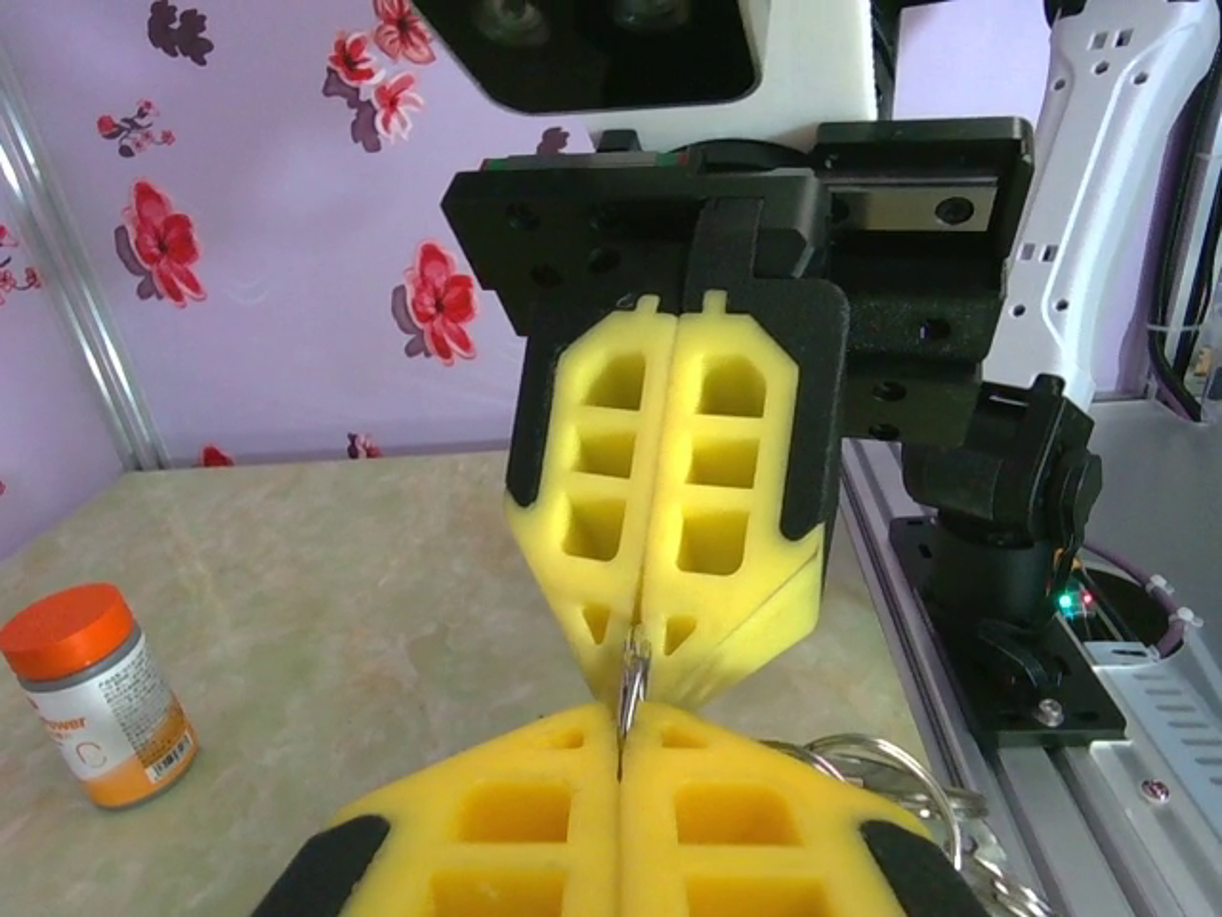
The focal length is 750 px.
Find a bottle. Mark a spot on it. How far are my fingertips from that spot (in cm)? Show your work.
Where the fingertips would meet: at (619, 692), depth ≈ 9.5 cm
Bottle: at (79, 658), depth ≈ 34.7 cm
Ahead = object depth - fingertip depth = 34.7 - 9.5 = 25.2 cm
Right of the fingertips ≈ -25.0 cm
Down from the fingertips ≈ 6.4 cm
Distance = √(ahead² + right² + down²) = √(25.2² + (-25.0)² + 6.4²) = 36.1 cm
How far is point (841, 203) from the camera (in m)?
0.130
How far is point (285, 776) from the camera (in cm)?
39.6
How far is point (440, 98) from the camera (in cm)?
64.9
